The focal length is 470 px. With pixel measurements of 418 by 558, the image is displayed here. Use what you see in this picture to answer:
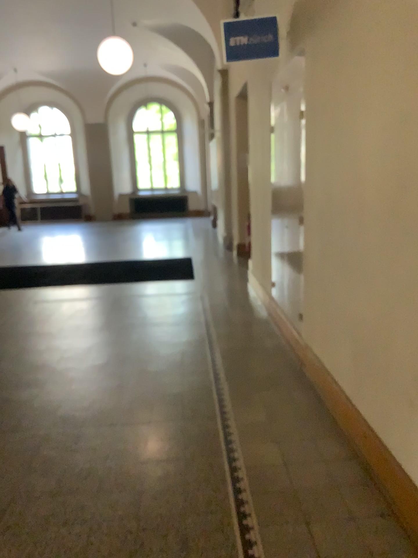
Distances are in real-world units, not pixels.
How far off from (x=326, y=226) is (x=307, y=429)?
1.17 meters

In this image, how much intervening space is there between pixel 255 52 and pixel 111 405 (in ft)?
8.94

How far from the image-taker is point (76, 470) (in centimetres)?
237

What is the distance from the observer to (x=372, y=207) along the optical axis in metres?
2.10

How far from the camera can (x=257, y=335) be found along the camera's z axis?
13.9ft

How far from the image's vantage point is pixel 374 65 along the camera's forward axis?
1.98m

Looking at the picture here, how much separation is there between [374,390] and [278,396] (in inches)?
39.1

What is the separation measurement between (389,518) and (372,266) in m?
1.06

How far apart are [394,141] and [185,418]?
6.26 ft

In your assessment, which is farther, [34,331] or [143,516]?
[34,331]

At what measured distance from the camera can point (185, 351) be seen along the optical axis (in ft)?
12.9

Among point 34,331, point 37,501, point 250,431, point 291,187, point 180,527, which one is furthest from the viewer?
point 34,331

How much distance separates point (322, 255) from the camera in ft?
9.55

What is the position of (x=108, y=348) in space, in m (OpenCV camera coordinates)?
(-0.85, 0.65, 4.05)

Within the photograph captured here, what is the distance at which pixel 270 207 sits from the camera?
397 centimetres

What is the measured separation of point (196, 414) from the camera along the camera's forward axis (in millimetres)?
2875

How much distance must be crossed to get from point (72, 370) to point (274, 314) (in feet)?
6.08

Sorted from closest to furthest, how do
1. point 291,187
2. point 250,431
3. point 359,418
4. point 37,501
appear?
point 37,501, point 359,418, point 250,431, point 291,187

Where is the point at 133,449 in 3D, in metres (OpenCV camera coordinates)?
(-0.40, 0.94, 2.54)

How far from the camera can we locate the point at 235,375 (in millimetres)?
3424

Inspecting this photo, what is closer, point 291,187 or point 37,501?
point 37,501

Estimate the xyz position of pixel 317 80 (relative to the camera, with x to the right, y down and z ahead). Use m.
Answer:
(0.65, -1.13, 2.79)
